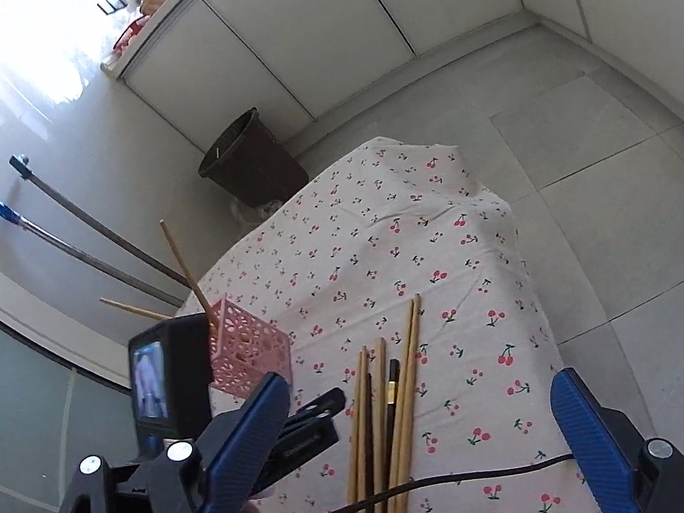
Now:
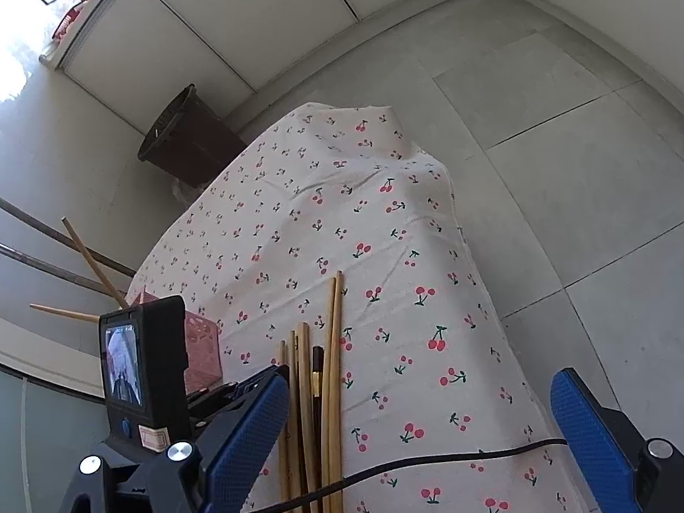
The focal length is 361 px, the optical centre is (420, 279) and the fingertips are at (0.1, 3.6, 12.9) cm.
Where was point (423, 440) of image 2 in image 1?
[488, 443]
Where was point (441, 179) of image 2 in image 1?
[507, 217]
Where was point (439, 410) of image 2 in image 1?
[505, 416]
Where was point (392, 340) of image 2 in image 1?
[465, 356]
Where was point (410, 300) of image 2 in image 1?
[483, 322]
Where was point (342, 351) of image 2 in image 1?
[417, 364]
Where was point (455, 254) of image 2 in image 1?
[520, 284]
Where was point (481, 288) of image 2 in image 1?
[542, 315]
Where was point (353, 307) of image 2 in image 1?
[429, 326]
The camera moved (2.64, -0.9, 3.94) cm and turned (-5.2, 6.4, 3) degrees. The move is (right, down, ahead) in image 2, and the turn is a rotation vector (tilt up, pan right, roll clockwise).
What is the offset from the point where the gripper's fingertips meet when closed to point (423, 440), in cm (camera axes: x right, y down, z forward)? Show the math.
Same point in image 1: (488, 443)
Lens distortion: too large to triangulate
Estimated depth ~ 21.9 cm
Right of the camera ~ 0.2 cm
Down from the camera ~ 10.5 cm
Offset = (right, down, depth) - fingertips = (0.2, 10.5, 21.9) - (0.1, 3.6, 12.9) = (0.1, 6.9, 9.0) cm
Would closing now pinch that exact spot? no
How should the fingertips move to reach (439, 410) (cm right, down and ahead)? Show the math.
Same point in image 1: (505, 416)
Lens distortion: too large to triangulate
Estimated depth ~ 22.2 cm
Right of the camera ~ 1.2 cm
Down from the camera ~ 8.4 cm
Offset = (right, down, depth) - fingertips = (1.2, 8.4, 22.2) - (0.1, 3.6, 12.9) = (1.1, 4.8, 9.3) cm
Would closing now pinch that exact spot? no
